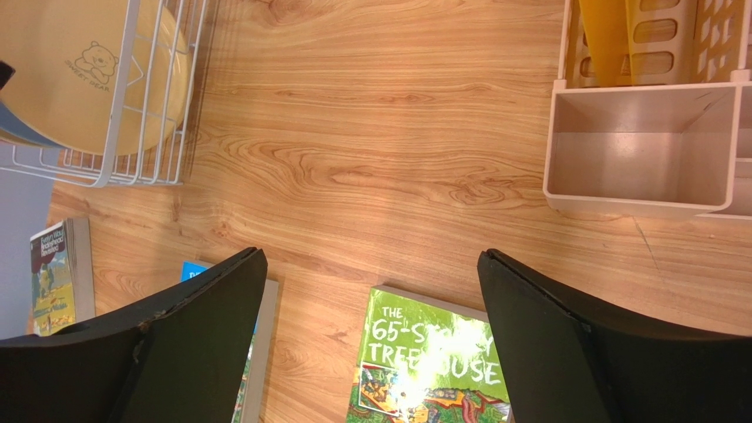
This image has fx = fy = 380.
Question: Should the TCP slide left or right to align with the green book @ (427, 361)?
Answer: right

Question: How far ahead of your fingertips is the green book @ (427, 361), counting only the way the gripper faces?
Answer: 18 mm

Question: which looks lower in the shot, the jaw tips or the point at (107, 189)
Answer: the jaw tips

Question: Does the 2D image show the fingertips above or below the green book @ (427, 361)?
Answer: above

